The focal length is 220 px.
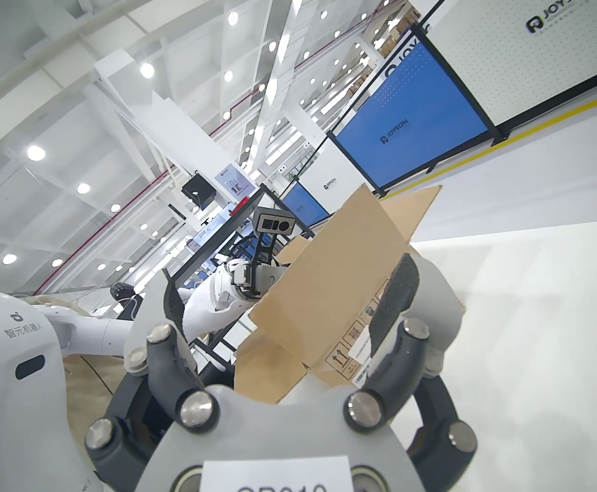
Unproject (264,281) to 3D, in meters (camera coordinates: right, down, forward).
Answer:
(-0.040, 0.053, 0.334)

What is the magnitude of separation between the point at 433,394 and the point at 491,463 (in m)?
0.260

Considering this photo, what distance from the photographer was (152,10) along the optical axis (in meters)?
3.001

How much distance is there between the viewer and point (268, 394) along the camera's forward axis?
32.0 centimetres

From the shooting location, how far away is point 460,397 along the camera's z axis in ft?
0.893

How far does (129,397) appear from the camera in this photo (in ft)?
0.231

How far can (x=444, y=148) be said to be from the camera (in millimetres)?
2367

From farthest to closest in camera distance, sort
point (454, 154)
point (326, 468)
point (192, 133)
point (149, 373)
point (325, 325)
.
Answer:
point (192, 133)
point (454, 154)
point (325, 325)
point (149, 373)
point (326, 468)

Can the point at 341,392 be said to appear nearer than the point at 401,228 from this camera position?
Yes

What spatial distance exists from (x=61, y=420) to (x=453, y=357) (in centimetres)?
65.1

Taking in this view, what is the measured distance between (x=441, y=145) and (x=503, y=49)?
3.271 ft

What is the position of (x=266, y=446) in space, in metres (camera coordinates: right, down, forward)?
(-0.006, 0.047, 0.053)

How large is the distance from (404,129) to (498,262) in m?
2.701

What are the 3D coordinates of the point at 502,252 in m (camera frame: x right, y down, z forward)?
(0.359, 0.010, 0.365)

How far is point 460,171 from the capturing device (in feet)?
6.752

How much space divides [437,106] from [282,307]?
8.936ft

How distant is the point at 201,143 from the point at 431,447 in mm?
4229

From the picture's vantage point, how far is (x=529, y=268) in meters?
0.309

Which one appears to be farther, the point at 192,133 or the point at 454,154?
the point at 192,133

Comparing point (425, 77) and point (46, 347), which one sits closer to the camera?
point (46, 347)

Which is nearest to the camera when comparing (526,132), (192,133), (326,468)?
(326,468)

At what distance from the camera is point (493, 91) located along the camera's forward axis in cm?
170.9

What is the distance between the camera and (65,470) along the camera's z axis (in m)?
0.308
